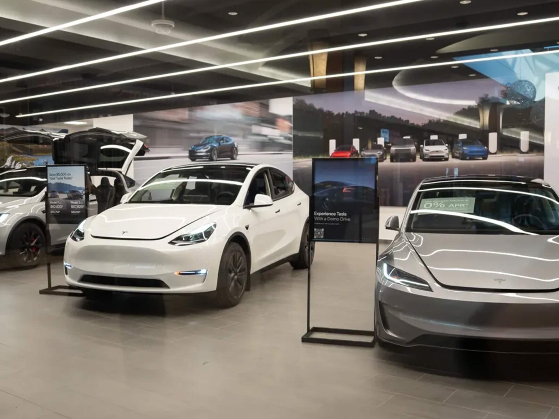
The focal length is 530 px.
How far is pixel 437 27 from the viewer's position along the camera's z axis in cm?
904

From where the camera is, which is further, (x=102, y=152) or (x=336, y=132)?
(x=336, y=132)

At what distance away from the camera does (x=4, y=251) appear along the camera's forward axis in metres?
6.82

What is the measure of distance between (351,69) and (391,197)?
2.84 m

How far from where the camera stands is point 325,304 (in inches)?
210

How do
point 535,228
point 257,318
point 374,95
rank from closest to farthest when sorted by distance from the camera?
point 535,228 < point 257,318 < point 374,95

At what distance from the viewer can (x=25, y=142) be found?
11.2 metres

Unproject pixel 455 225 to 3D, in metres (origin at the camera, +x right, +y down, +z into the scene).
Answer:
(1.36, 0.13, 4.05)

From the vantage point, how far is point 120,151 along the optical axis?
799 centimetres

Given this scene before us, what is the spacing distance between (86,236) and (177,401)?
235cm

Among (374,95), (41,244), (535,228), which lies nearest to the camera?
(535,228)

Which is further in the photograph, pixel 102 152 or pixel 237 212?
pixel 102 152

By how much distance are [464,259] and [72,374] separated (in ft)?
8.56

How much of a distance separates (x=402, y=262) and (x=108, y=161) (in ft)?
19.6

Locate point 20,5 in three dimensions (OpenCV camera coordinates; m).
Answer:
(-4.23, -3.34, 8.69)

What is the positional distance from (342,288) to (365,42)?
18.3 ft

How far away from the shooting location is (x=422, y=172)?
1085cm

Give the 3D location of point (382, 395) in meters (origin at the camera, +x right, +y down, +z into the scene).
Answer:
(0.59, 1.07, 3.01)

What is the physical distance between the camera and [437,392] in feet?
10.0

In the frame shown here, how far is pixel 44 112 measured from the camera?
14.4 m

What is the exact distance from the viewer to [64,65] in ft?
37.5

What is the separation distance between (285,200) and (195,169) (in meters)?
1.11
